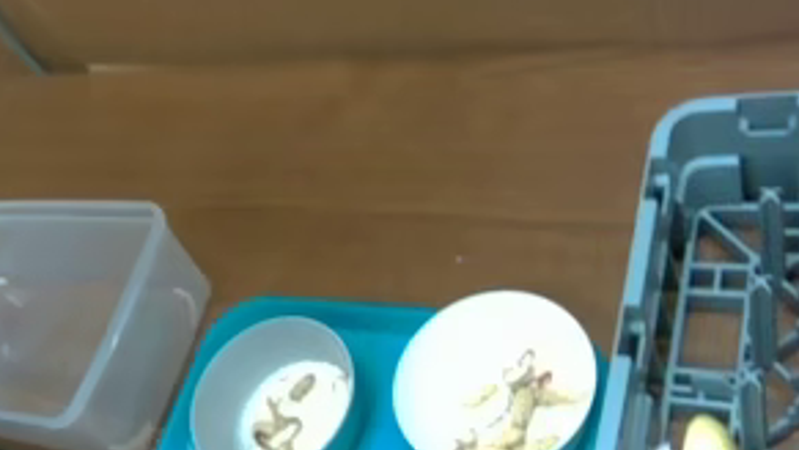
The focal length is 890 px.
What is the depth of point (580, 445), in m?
0.523
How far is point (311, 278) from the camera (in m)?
0.692
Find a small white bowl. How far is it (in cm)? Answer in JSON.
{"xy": [498, 325], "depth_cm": 56.1}
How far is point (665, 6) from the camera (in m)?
0.619
